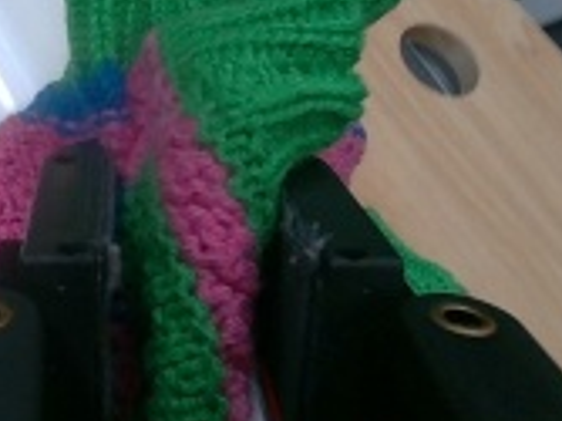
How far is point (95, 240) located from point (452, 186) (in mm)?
347

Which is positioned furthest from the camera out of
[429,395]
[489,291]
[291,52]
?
[489,291]

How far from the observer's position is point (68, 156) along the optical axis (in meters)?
0.094

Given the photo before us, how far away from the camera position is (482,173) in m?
0.419

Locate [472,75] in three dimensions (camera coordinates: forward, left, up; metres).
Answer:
(0.451, -0.106, 0.078)

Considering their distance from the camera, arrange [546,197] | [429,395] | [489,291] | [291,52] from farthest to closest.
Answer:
[546,197]
[489,291]
[291,52]
[429,395]

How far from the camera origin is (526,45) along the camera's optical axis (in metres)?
0.484

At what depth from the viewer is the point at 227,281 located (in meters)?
0.086

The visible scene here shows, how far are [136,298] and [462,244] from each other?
323mm

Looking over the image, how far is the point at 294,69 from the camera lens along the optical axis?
96 millimetres

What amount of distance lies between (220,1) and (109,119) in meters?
0.025

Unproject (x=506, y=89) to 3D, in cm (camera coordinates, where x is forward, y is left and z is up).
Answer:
(45.7, -12.5, 7.0)

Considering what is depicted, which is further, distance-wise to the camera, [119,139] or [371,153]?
[371,153]

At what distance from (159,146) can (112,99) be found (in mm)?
23

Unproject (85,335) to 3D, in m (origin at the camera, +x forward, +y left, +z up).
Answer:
(0.075, 0.020, -0.013)

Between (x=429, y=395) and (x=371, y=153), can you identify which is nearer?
(x=429, y=395)

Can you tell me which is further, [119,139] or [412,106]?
[412,106]

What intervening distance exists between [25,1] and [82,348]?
0.277 m

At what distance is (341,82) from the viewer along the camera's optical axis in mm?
98

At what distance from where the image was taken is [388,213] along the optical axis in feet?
1.250

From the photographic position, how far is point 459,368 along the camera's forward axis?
67mm

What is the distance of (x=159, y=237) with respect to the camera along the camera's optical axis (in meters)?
0.086

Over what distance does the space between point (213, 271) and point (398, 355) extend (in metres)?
0.023
